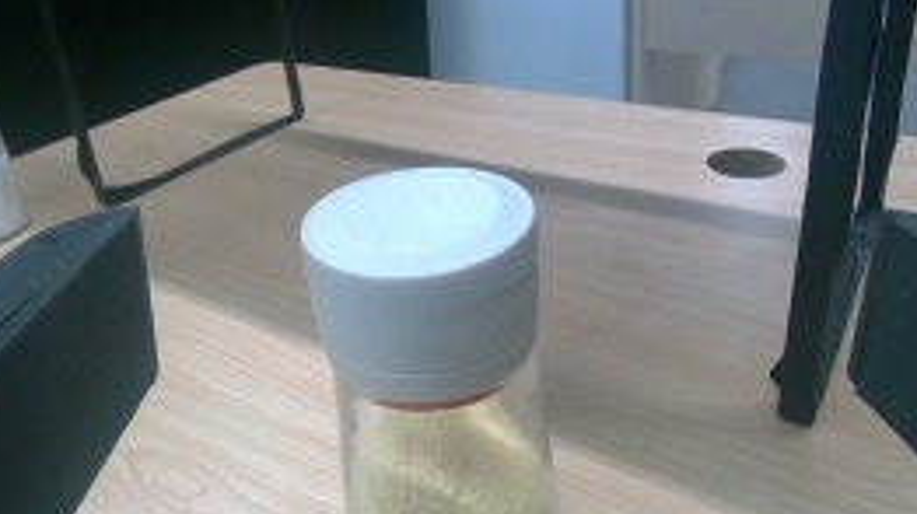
(1) What's the white cap's width in cm? Answer in JSON.
Solution: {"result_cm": 6}
(2) Depth estimate for the white cap, please. In cm, please. Answer in JSON.
Solution: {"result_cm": 21}
